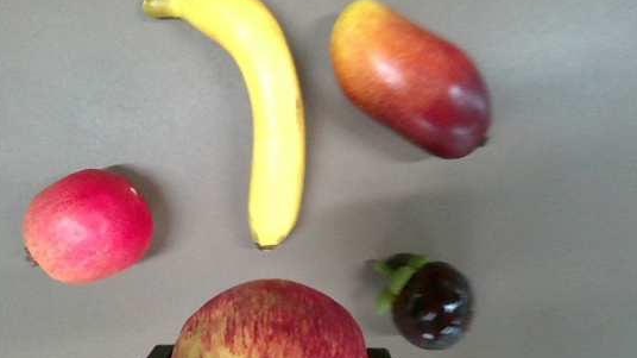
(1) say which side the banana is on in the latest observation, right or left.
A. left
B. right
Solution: A
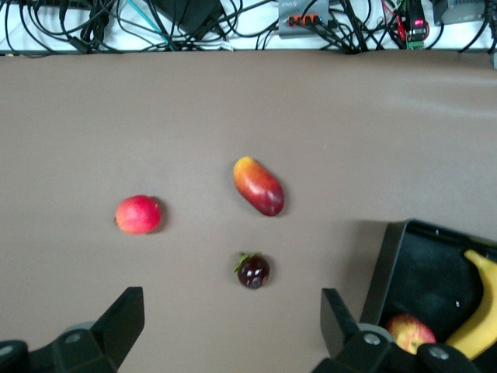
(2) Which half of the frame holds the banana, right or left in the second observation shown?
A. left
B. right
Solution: B
